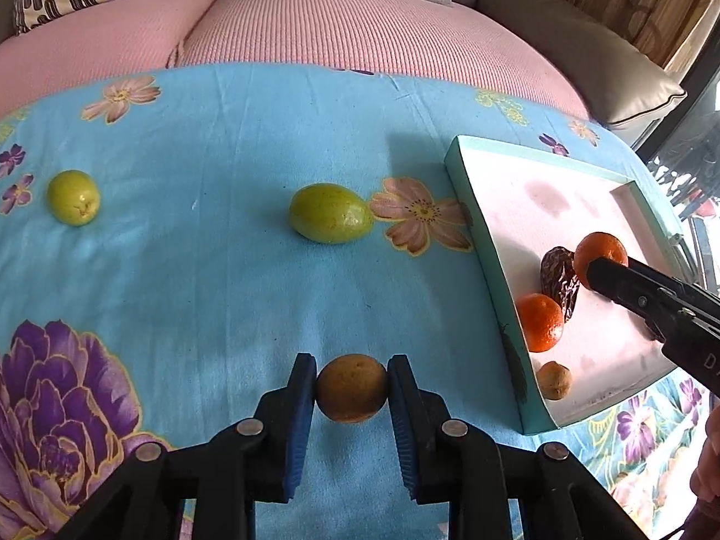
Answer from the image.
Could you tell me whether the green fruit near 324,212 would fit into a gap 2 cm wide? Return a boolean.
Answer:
False
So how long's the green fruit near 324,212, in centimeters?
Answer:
Maybe 5.1 cm.
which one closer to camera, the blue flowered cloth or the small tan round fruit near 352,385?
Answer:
The nearer one is the small tan round fruit.
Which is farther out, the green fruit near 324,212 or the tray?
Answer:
Farther: the tray
